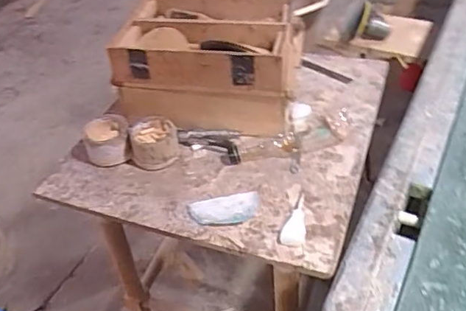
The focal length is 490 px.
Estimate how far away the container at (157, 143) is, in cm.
87.9
